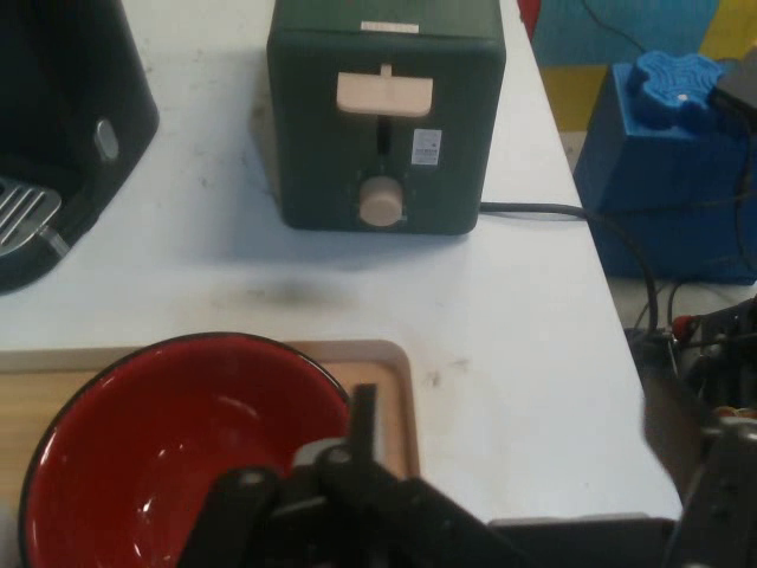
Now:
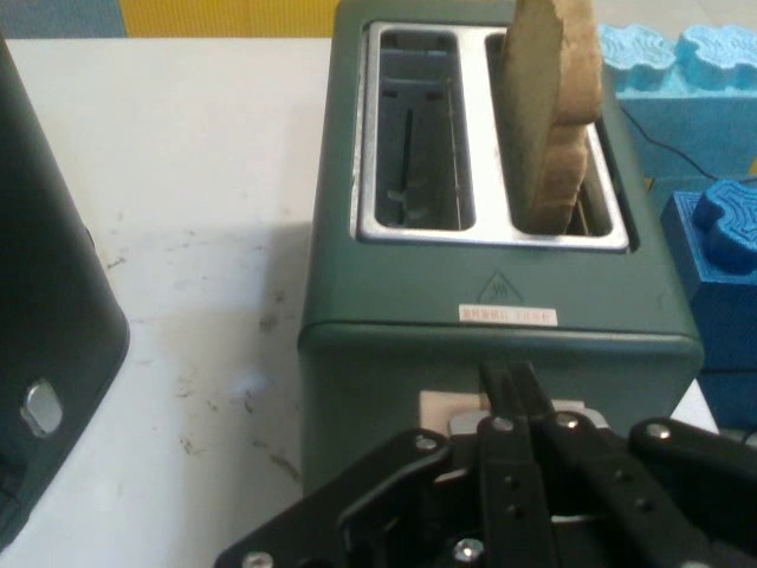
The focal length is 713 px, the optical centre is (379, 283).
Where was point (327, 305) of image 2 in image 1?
[286, 18]
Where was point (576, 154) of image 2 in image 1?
out of view
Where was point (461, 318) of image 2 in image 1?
[362, 28]
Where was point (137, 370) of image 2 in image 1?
[166, 138]
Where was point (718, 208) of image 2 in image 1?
[645, 74]
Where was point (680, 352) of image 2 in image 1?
[489, 52]
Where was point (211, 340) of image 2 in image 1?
[217, 121]
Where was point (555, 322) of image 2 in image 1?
[417, 31]
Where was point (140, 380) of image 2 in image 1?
[168, 144]
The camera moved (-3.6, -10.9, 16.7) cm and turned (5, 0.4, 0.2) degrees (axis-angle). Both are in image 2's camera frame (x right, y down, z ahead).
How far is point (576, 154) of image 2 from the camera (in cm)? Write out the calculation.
Same point in image 1: out of view, so can't triangulate
Depth by eye ≈ 24.7 cm
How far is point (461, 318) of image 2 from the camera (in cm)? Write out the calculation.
Same point in image 1: (362, 28)
Lens distortion: small
With the camera's turn undone = (362, 28) rotated by (-5, -0.4, -0.2) degrees = (357, 96)
Shift in y = 96 - 318 = -222 px
Pixels from centre = 96 - 283 = -187 px
Depth = (focal length · move down - pixels from centre · move ahead) / shift = (713 · (-10.9) - (-187) · 16.7) / (-222) = (-7771.7 - (-3122.9)) / (-222) = -4648.8 / (-222) = 20.9 cm
